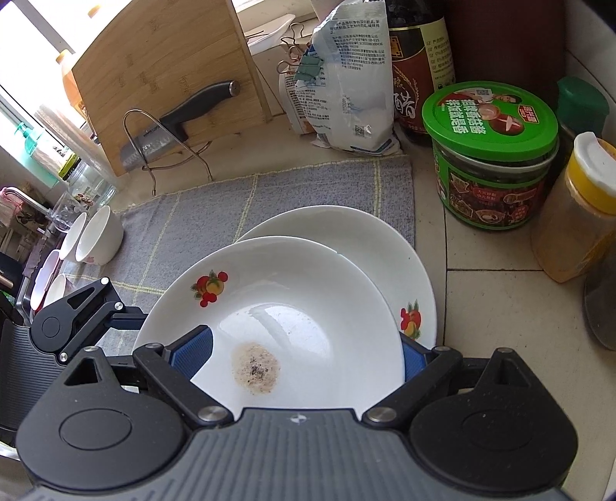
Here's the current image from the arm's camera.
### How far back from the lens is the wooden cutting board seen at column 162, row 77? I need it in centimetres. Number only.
28.5

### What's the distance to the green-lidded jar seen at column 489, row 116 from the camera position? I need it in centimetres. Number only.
14.0

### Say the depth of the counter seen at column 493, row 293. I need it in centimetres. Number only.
16.7

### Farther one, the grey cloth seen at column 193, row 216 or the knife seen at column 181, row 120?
grey cloth

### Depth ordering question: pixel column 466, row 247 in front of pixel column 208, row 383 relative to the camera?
no

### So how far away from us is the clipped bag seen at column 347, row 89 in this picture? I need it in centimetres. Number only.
21.9

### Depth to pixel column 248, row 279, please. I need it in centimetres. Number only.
17.9

